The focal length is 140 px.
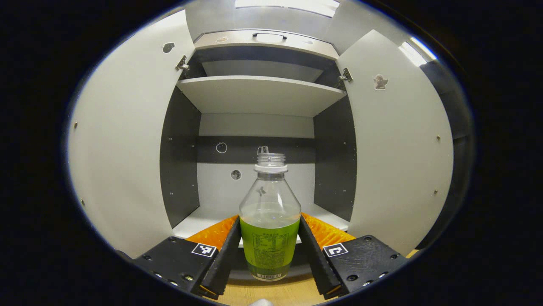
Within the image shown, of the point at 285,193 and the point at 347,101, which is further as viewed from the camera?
the point at 347,101

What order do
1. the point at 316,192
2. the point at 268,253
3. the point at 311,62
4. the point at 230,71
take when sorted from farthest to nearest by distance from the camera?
the point at 316,192
the point at 230,71
the point at 311,62
the point at 268,253

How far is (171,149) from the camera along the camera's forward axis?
0.270 m

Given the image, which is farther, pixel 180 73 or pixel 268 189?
pixel 180 73

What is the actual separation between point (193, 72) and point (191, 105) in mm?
132

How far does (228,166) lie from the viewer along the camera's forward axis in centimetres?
48.3

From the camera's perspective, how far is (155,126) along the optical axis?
0.186 metres

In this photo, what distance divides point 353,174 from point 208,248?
0.354m

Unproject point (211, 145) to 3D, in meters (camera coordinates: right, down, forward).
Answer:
(-0.222, -0.042, 0.476)

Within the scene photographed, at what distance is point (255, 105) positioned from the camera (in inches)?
17.41

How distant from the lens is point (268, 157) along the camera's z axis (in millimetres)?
118

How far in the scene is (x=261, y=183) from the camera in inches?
4.60

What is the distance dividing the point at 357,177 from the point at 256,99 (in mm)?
387

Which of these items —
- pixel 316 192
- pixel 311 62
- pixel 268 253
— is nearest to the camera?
pixel 268 253

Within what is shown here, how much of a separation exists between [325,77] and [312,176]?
1.482 feet

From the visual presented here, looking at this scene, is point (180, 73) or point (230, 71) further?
point (230, 71)

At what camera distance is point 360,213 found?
0.249 m

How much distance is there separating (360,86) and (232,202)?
59.3 cm

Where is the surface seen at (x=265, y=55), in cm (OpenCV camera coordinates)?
(-1.6, -36.0, 32.3)

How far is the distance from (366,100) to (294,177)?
1.317 feet

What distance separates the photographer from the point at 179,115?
0.983ft

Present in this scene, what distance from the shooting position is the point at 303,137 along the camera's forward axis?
1.797 ft

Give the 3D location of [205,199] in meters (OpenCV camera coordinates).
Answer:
(-0.254, 0.198, 0.456)
